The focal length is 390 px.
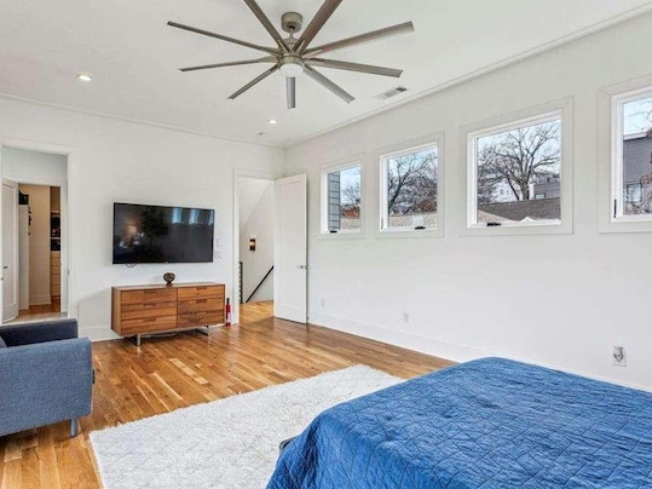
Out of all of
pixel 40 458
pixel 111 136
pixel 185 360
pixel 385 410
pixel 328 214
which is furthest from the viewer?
pixel 328 214

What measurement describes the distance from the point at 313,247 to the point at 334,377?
110 inches

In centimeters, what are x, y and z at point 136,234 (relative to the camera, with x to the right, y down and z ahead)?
(-255, -14, 502)

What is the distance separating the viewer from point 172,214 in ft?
17.5

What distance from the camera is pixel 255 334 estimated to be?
5.35 m

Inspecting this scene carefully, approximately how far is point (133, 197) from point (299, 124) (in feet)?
8.32

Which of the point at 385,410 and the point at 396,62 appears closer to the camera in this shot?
the point at 385,410

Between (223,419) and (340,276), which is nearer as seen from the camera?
(223,419)

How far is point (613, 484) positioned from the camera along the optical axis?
1069 mm

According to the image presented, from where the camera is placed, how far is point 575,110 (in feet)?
11.0

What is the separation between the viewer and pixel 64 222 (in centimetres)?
558

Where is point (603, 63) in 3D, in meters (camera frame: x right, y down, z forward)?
(2.20, -1.45, 3.20)

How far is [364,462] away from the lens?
124cm

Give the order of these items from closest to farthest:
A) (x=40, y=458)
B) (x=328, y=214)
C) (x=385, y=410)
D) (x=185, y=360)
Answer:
(x=385, y=410) → (x=40, y=458) → (x=185, y=360) → (x=328, y=214)

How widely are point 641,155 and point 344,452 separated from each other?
129 inches

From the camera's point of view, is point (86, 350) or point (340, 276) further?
point (340, 276)

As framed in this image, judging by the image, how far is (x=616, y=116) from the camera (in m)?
3.15

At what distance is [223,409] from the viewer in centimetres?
286

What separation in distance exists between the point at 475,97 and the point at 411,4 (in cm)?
163

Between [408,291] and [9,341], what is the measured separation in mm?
3900

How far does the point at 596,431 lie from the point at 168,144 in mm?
5625

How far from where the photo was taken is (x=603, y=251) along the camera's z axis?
10.5 ft

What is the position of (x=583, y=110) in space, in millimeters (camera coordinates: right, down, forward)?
(2121, -1107, 3308)
